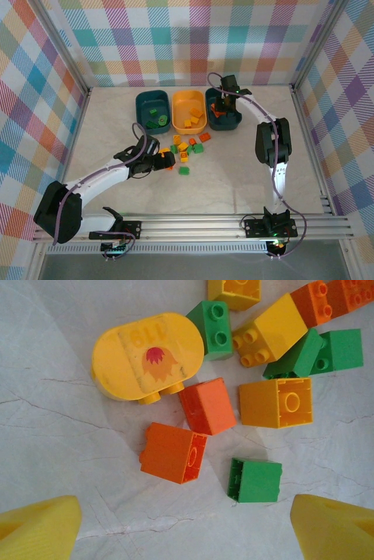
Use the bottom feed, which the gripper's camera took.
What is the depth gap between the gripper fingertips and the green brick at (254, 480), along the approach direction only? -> 7 centimetres
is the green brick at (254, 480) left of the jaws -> nope
